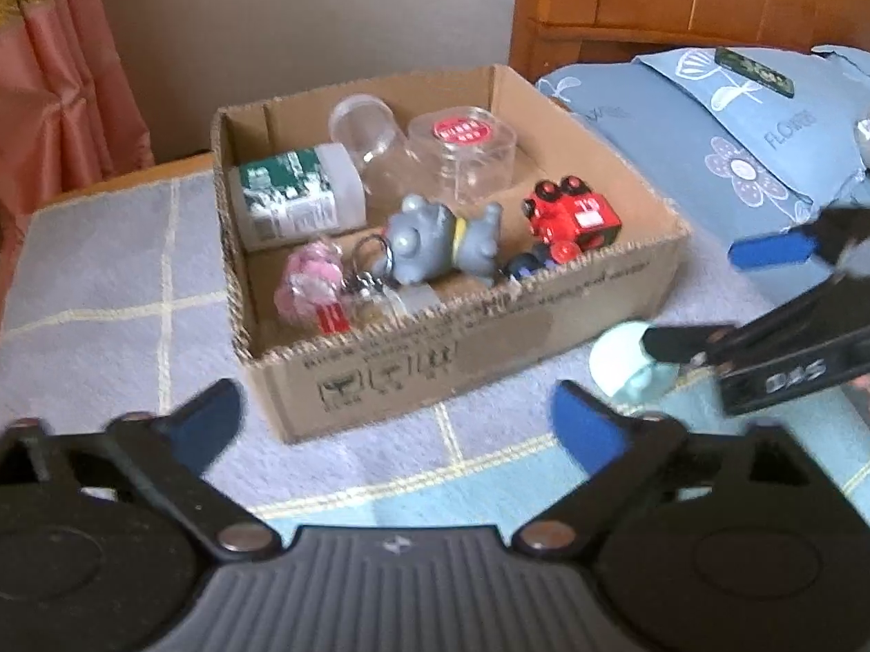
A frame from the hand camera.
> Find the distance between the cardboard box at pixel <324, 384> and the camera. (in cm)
22.5
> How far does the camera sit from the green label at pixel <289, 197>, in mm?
313
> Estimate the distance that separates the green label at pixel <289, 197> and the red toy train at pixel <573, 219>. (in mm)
180
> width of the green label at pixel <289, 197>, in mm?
54
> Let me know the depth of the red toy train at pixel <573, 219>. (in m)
0.316
